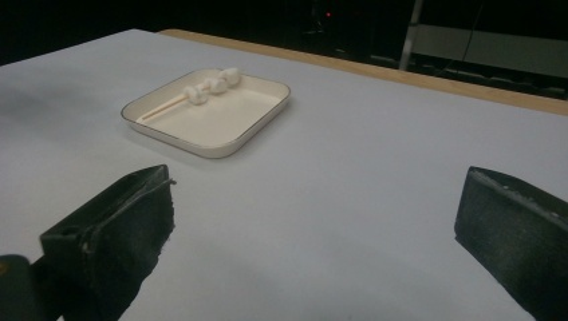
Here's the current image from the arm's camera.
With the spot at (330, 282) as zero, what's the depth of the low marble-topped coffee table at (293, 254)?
This image doesn't seem to have a low marble-topped coffee table in it.

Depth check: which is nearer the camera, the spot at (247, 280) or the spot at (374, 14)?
The spot at (247, 280)

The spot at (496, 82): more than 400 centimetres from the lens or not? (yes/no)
No

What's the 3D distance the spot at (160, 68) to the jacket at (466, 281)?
I can't spot any jacket.

